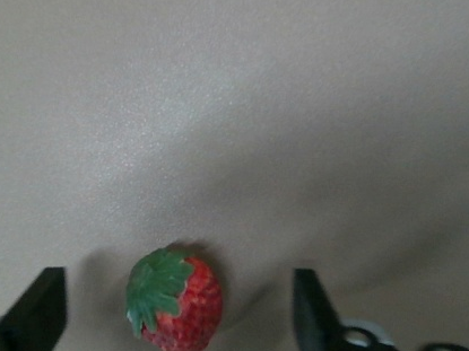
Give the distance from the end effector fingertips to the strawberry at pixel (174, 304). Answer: Roughly 0.8 in
